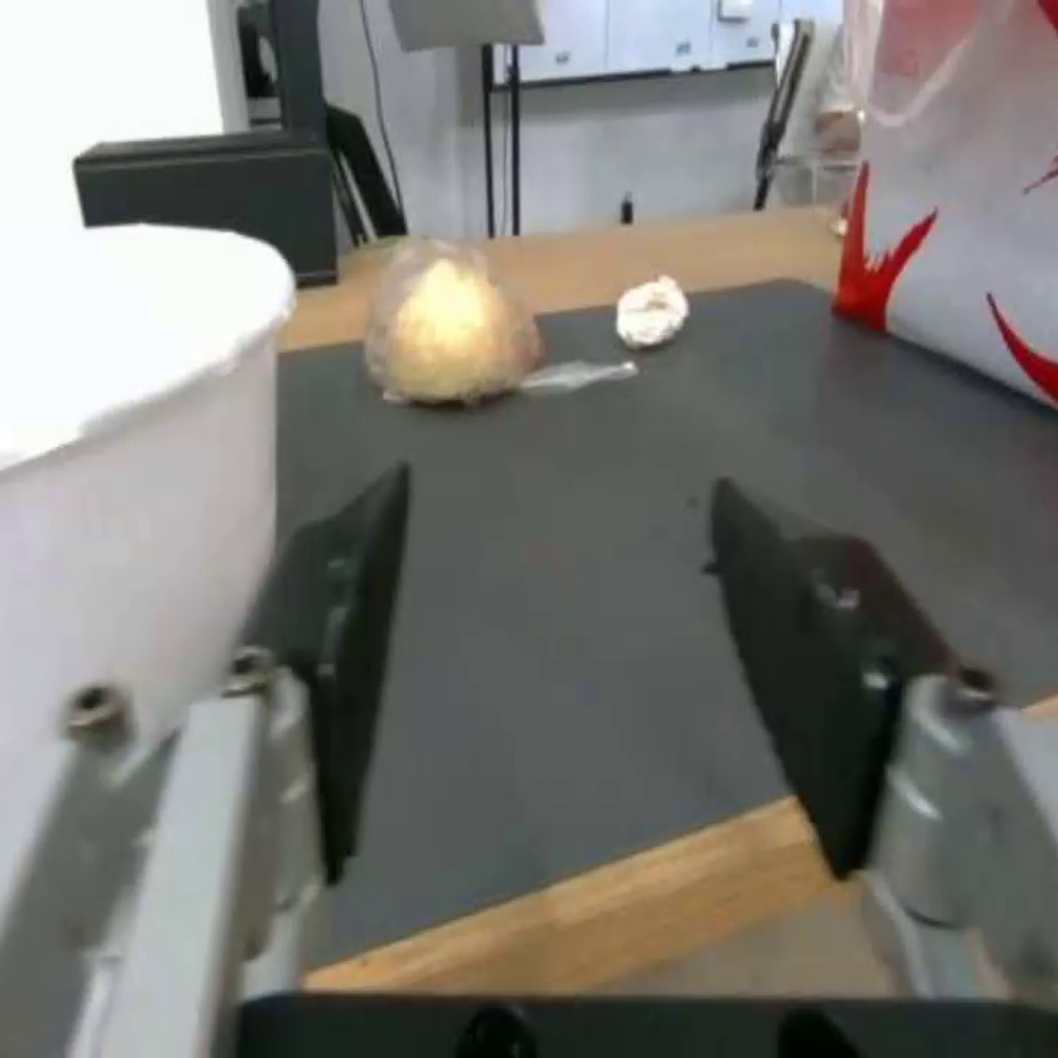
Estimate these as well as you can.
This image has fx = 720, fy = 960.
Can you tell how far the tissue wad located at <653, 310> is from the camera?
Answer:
19 inches
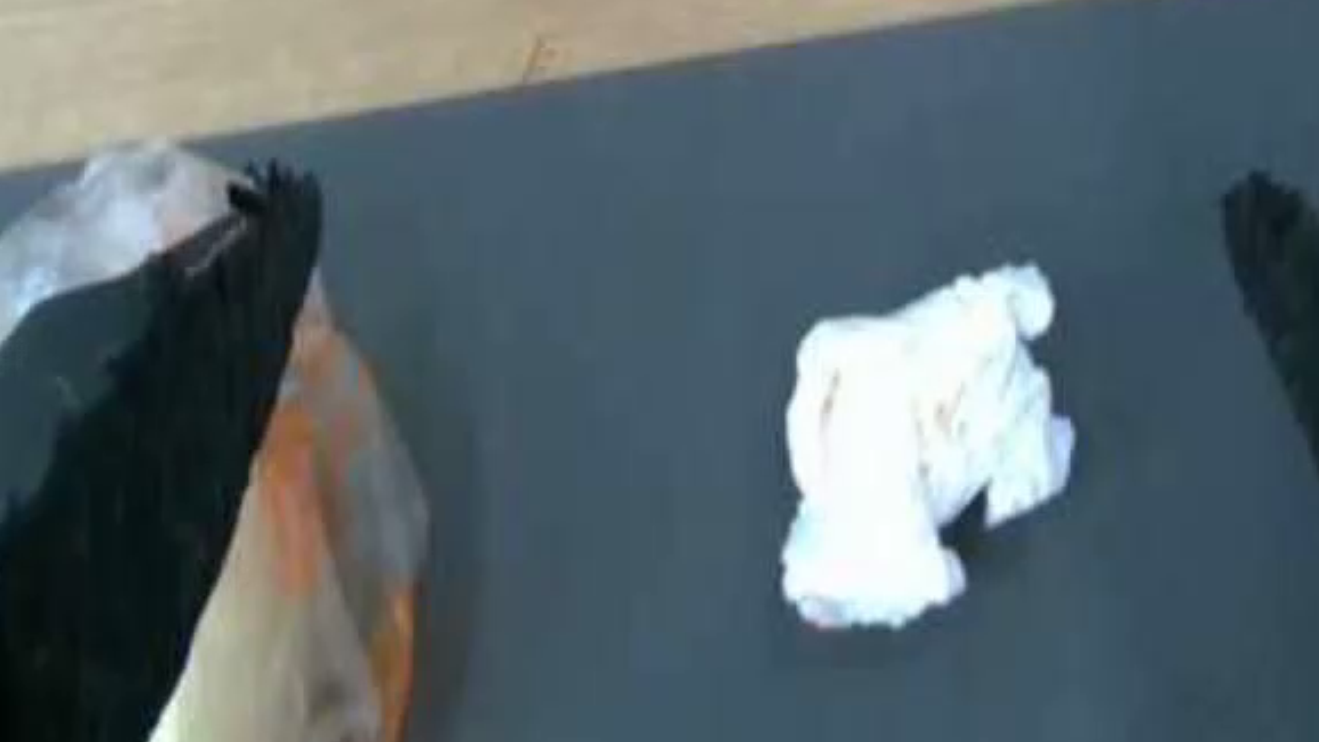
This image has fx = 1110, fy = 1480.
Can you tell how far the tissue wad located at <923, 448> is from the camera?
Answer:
7 inches
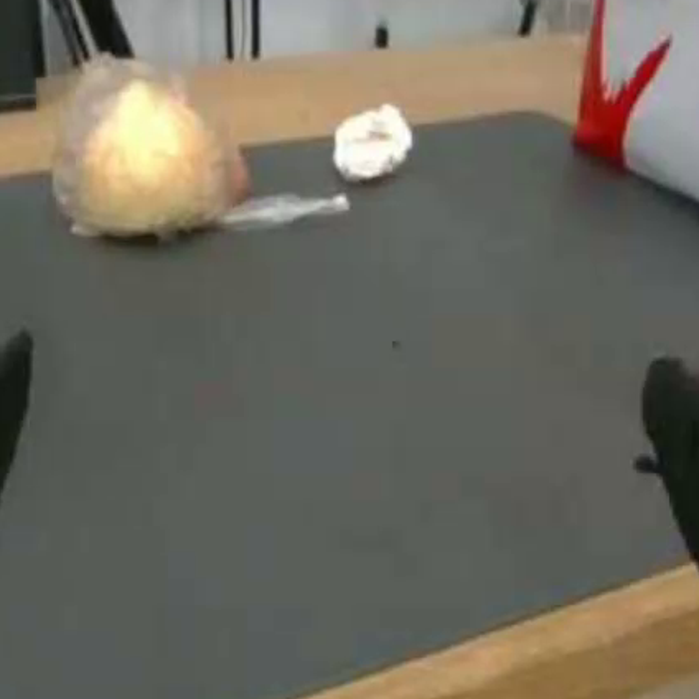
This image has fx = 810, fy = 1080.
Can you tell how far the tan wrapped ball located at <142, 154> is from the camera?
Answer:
16 inches
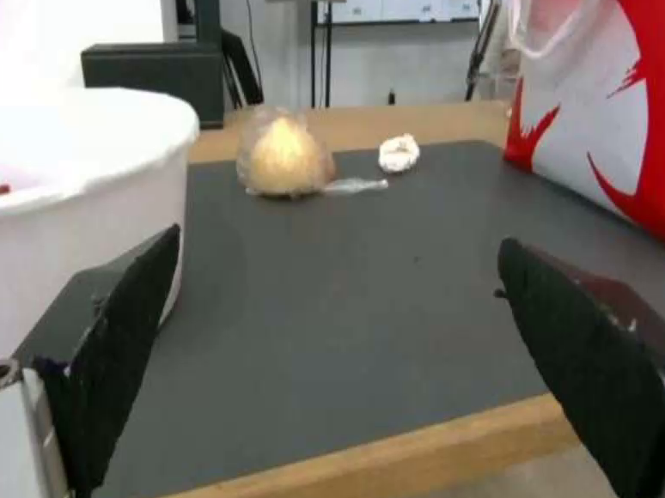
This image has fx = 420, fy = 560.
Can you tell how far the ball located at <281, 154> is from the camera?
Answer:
17 inches
